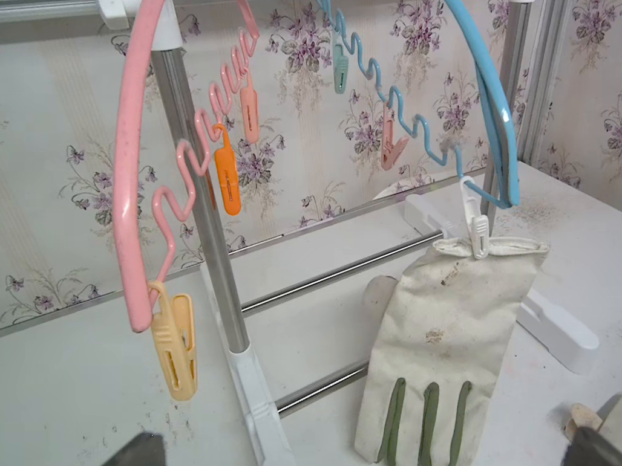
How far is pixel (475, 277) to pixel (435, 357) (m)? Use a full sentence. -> The segment joining pixel (475, 277) and pixel (435, 357) has a length of 0.09 m.
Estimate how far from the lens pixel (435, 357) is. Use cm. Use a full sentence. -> The range from the camera to pixel (435, 357) is 41 cm.
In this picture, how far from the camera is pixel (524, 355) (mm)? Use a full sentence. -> In camera coordinates, pixel (524, 355) has a depth of 493 mm.
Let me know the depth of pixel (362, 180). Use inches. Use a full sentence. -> In camera coordinates, pixel (362, 180) has a depth of 32 in.
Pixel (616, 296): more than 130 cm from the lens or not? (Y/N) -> N
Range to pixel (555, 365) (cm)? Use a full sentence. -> The estimated depth of pixel (555, 365) from the camera is 47 cm.
